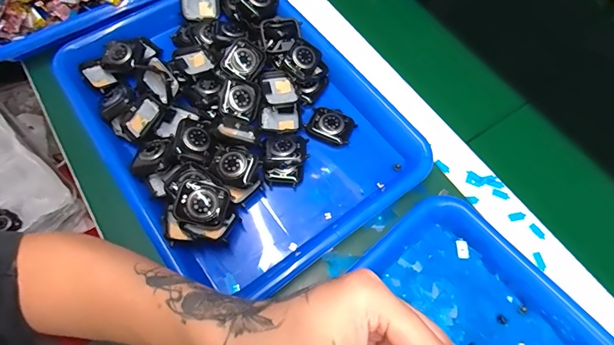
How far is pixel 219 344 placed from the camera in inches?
7.86

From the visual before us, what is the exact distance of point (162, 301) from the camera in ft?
0.738

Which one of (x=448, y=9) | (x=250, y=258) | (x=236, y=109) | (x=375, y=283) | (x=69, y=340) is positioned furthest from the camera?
(x=448, y=9)

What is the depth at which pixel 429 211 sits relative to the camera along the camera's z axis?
319mm

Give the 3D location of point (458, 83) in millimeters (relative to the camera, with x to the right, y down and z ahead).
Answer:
(663, -389, 1616)

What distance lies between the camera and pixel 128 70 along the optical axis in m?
0.389

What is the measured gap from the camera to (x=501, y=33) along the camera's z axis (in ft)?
6.577

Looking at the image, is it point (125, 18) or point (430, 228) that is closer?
point (430, 228)

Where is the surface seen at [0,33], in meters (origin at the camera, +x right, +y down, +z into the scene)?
(-0.336, -0.152, 0.404)

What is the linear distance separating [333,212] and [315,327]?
0.160 metres

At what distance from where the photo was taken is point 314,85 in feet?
1.264

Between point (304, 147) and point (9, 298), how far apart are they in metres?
0.252

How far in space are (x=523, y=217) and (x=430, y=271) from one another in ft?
0.355

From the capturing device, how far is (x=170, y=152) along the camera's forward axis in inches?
13.05

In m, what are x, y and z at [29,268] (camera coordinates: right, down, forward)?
(-0.200, 0.070, 0.267)

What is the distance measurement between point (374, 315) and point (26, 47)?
43.4cm

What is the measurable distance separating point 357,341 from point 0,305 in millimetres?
248

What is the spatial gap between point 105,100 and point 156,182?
11.1cm

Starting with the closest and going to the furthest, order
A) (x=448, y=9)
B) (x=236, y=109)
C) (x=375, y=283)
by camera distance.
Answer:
1. (x=375, y=283)
2. (x=236, y=109)
3. (x=448, y=9)

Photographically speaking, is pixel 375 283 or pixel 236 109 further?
pixel 236 109

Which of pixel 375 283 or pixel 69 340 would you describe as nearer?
pixel 375 283

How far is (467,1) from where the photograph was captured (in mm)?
1928

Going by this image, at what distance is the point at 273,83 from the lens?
383 millimetres
